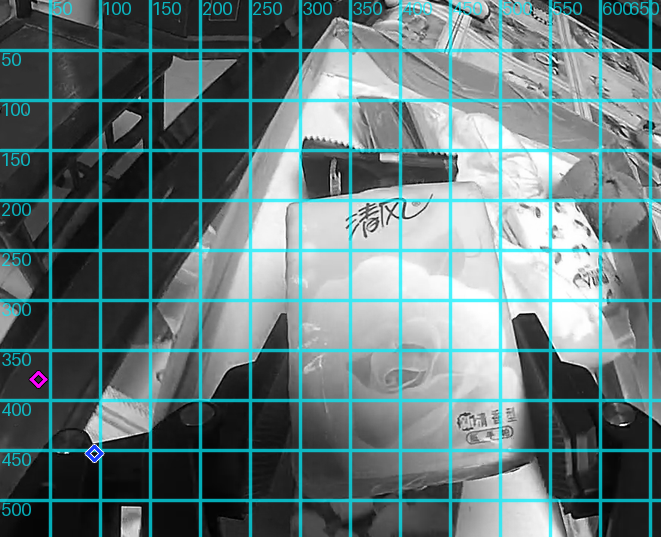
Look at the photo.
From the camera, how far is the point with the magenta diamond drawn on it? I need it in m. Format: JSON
{"estimate_m": 0.153}
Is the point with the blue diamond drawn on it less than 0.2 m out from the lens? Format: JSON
{"estimate": true}
